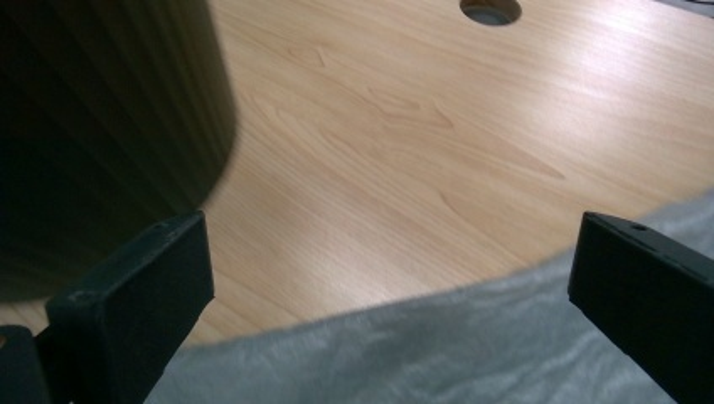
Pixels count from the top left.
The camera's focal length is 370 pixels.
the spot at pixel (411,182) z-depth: 0.211 m
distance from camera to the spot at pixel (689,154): 0.226 m
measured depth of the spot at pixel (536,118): 0.237 m
